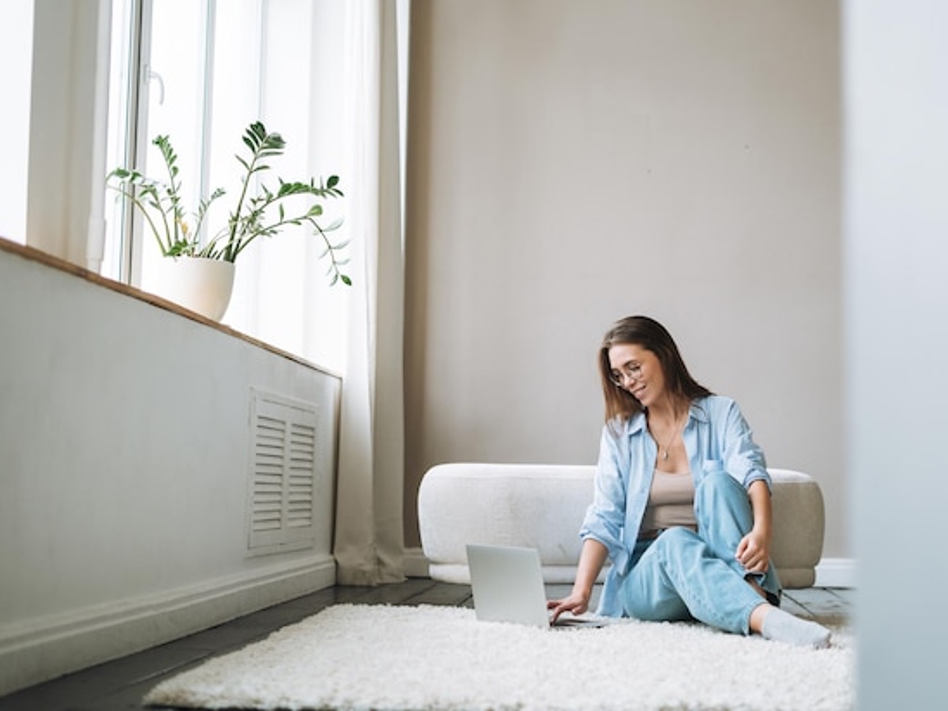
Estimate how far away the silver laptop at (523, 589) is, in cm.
232.0
